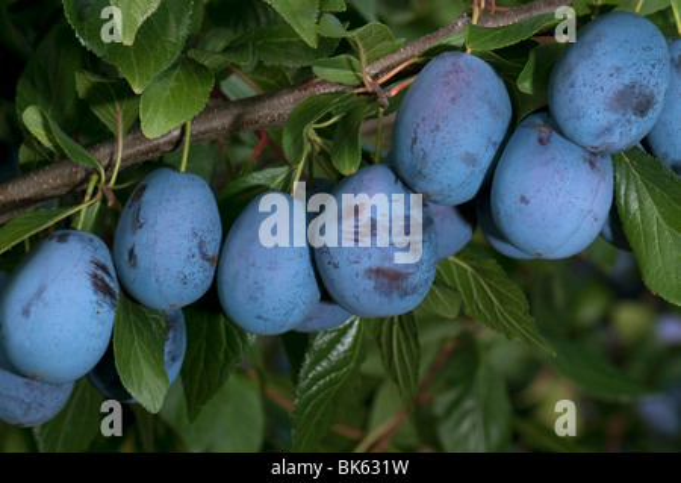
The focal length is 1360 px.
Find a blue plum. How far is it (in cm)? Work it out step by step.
Location: (450, 127)
Edge pixels: (429, 200), (472, 56)
Size in the image = √((472 − 429)² + (200 − 56)²) = 150 px
Actual size ≈ 4.4 cm
Depth = focal length × actual size ÷ size in the image = 1360 × 4.4 ÷ 150 = 39.9 cm
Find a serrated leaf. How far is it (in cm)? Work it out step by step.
Location: (324, 382)
Edge pixels: (297, 450), (350, 320)
Size in the image = √((350 − 297)² + (450 − 320)²) = 140 px
Actual size ≈ 5.2 cm
Depth = focal length × actual size ÷ size in the image = 1360 × 5.2 ÷ 140 = 50.5 cm
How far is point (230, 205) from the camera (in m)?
0.449
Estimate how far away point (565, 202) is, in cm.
38.9
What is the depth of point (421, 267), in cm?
40.7
